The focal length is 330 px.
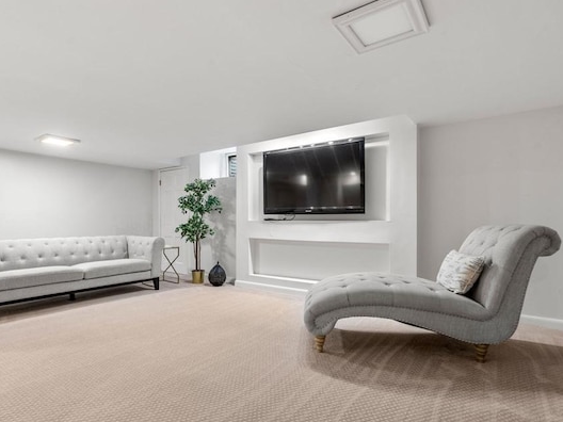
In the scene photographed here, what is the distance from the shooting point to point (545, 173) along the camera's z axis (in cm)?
329

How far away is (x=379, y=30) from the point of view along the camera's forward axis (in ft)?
6.35

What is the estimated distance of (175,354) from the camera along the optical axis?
236 cm

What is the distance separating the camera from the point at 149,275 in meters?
4.69

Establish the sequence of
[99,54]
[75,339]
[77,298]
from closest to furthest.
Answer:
[99,54], [75,339], [77,298]

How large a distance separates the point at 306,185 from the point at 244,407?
9.93 feet

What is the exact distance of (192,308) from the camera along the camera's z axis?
366 centimetres

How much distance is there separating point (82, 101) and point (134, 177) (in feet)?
12.3

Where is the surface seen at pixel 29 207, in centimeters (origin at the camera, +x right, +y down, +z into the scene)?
(-398, -6, 493)

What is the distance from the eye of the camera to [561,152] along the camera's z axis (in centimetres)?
323

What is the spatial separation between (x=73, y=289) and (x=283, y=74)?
11.4 ft

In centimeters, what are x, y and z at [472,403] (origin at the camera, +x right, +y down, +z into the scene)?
(102, 103, 181)

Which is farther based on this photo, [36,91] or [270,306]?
[270,306]

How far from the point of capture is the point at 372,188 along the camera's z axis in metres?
4.08

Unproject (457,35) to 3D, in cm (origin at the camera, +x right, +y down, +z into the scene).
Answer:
(103, -103, 202)

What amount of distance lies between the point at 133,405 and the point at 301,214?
10.5 feet

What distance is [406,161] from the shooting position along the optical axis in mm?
3736

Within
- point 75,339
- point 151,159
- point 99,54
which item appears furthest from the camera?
point 151,159

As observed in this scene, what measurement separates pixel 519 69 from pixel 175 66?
2.48 metres

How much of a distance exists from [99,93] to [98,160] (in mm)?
3387

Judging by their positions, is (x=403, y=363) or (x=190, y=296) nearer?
(x=403, y=363)

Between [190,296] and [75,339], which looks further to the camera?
[190,296]

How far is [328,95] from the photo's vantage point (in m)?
2.94
